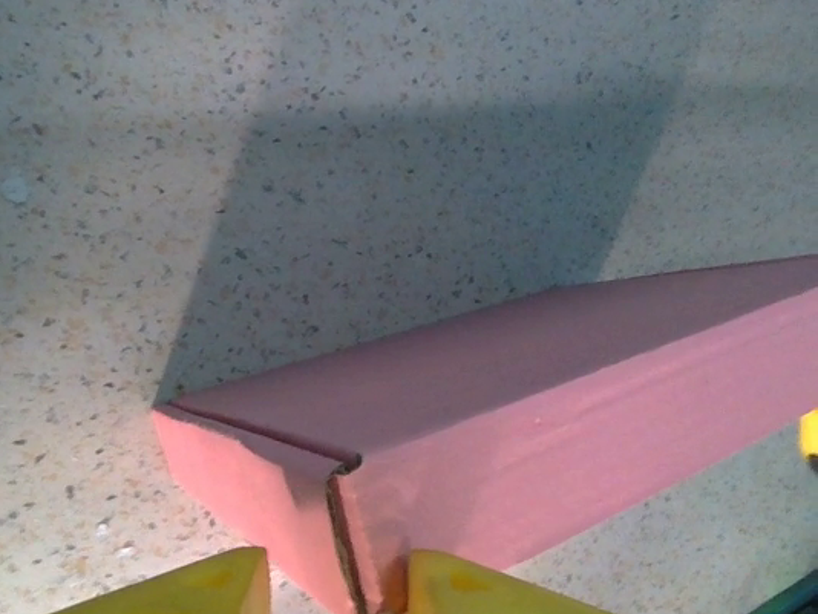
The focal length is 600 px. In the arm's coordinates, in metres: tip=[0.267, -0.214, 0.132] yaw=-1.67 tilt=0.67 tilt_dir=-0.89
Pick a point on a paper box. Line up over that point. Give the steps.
Paper box: at (478, 437)
Spot straight below the gripper: (318, 570)
Gap right in the image ≈ 0.027 m
Gap up in the image ≈ 0.022 m
Image right, in the arm's axes = (cos(yaw), sin(yaw)) = (cos(-1.67), sin(-1.67)) = (-0.099, -0.995)
Image up, in the arm's axes = (-sin(yaw), cos(yaw)) = (0.995, -0.099)
Move = gap right × image right + gap up × image up = 0.027 × (-0.099, -0.995) + 0.022 × (0.995, -0.099) = (0.019, -0.029) m
New position = tip + move = (0.267, -0.214) + (0.019, -0.029) = (0.286, -0.243) m
Distance to move = √(0.019² + (-0.029)²) = 0.035 m
Lined up to begin with (within 0.02 m)? 0.035 ≥ 0.02, so no
